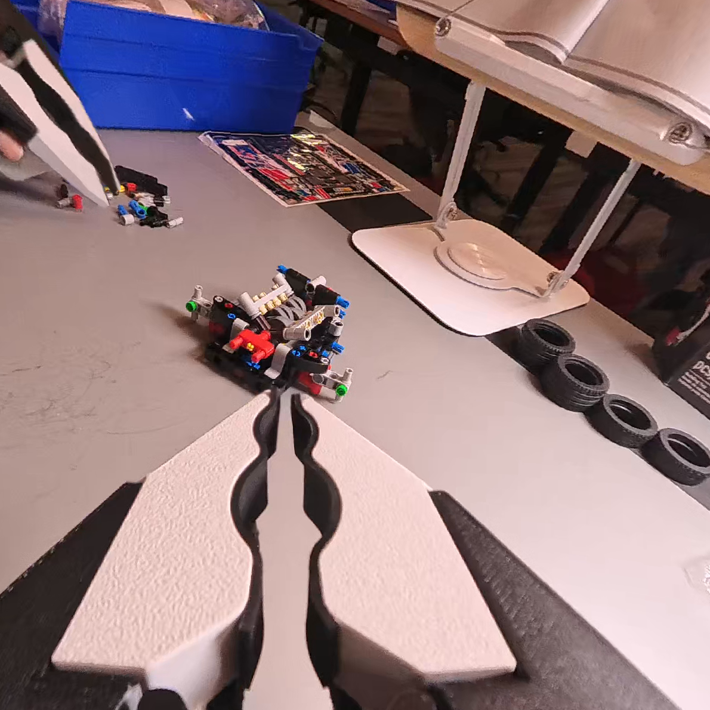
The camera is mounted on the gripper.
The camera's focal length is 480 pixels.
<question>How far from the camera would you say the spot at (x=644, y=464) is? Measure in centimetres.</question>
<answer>It's about 36.2 centimetres away.</answer>
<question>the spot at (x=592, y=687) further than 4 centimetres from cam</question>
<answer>yes</answer>
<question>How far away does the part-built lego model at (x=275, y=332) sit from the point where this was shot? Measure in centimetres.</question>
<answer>Depth: 29.9 centimetres.</answer>
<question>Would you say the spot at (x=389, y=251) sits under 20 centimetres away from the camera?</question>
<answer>no</answer>
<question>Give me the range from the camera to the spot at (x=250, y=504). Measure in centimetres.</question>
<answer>Maybe 9.5 centimetres.</answer>
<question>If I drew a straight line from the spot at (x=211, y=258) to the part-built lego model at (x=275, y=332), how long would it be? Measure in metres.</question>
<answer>Around 0.132 metres.</answer>
